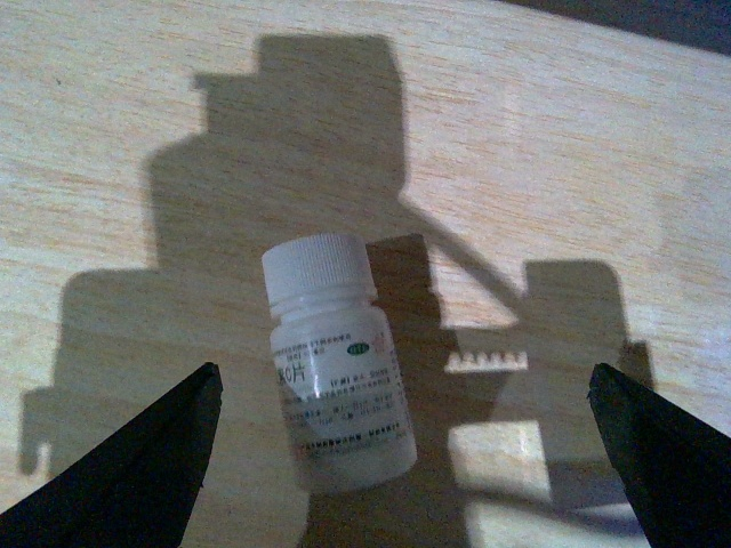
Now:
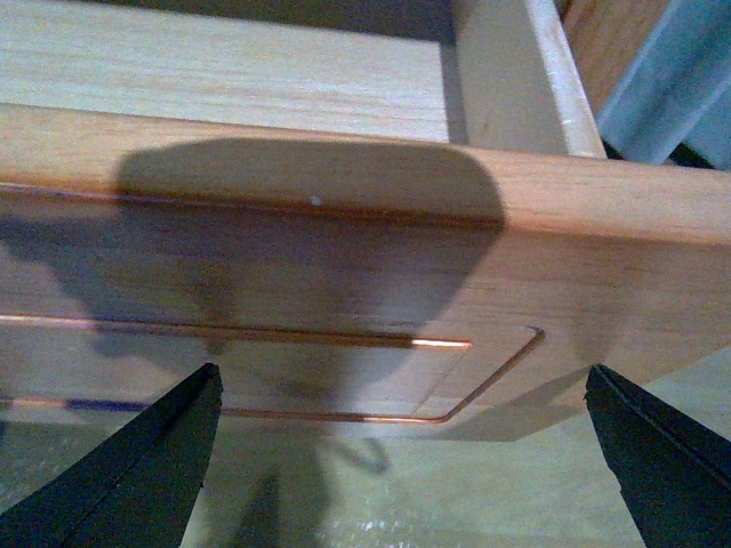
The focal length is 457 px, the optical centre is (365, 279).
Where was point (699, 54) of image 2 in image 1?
out of view
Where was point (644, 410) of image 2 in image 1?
on the gripper
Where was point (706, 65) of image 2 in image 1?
out of view
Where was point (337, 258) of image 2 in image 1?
out of view
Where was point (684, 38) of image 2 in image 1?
out of view
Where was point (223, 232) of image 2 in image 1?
out of view
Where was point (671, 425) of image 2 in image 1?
on the gripper
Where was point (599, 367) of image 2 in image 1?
on the gripper
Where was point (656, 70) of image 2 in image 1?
out of view
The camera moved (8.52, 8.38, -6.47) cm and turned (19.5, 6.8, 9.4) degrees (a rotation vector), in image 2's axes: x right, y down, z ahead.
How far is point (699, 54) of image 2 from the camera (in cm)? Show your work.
Same point in image 1: out of view, so can't triangulate
Estimated depth ~ 49.6 cm
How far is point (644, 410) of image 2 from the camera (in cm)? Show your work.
Same point in image 1: it moves with the camera, so can't triangulate
Estimated depth ~ 8.2 cm
